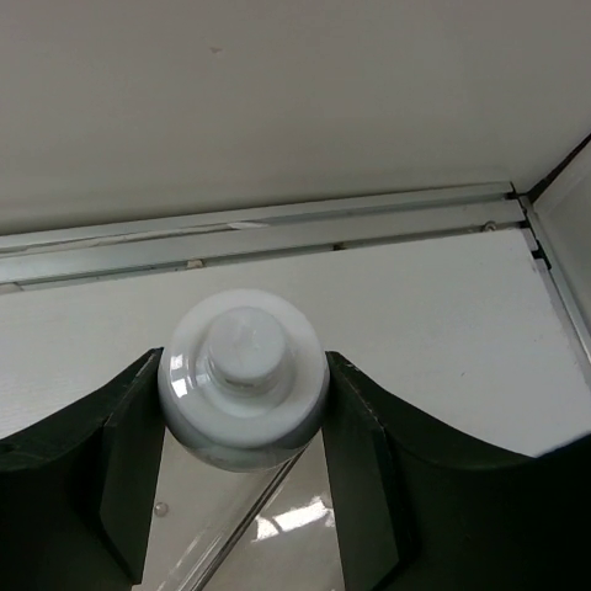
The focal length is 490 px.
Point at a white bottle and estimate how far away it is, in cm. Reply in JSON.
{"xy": [244, 366], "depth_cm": 10.2}
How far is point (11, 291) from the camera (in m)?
0.347
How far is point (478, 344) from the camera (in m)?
0.356
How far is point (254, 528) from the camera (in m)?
0.295
